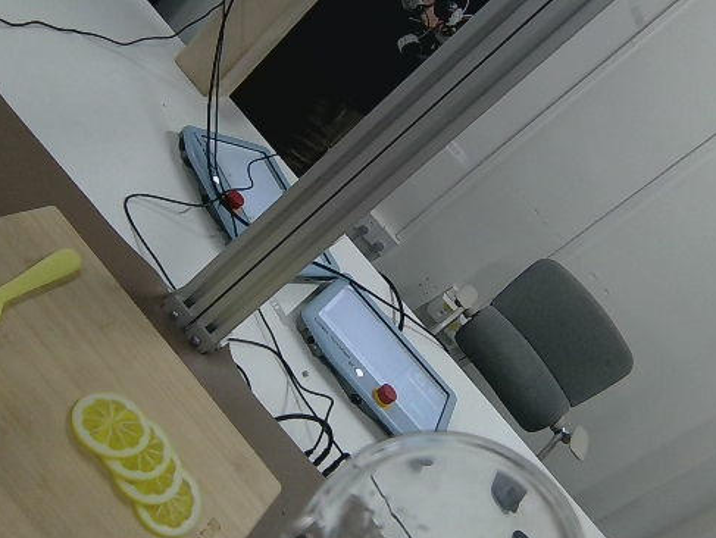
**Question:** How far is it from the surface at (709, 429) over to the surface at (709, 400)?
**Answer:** 115 millimetres

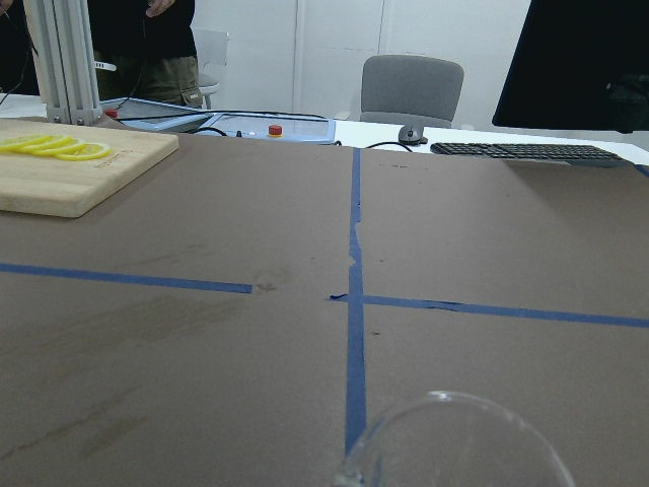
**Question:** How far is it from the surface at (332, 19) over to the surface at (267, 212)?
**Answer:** 2194 millimetres

